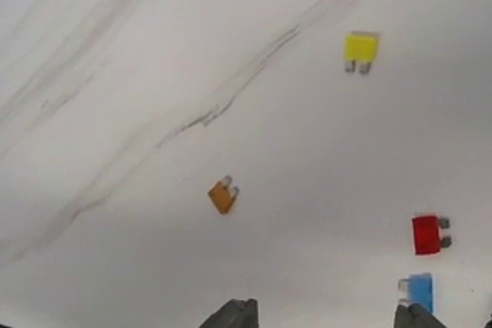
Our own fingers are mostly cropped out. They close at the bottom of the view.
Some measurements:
What distance separates the yellow fuse at (360,42) from the camera in metres?
Answer: 0.318
Please report the distance between the fingertips and the red fuse at (432,237). Use metres.
Answer: 0.155
To get my fingers lined up with the yellow fuse at (360,42), which way and how far do I move sideways in metres? Use signs: + is left.
Answer: -0.018
